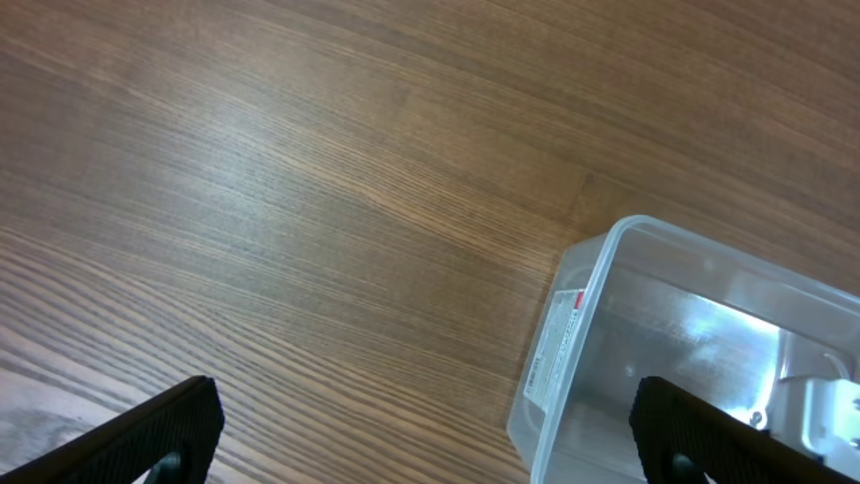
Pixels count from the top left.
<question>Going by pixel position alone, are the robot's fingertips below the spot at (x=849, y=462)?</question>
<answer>No.</answer>
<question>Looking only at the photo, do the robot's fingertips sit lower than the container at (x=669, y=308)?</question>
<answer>Yes.</answer>
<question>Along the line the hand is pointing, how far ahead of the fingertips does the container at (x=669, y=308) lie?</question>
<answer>0.232m.</answer>
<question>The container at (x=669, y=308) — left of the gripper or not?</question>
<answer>No.</answer>
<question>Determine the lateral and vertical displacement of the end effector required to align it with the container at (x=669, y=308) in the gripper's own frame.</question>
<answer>Right by 0.200m / down by 0.137m.</answer>
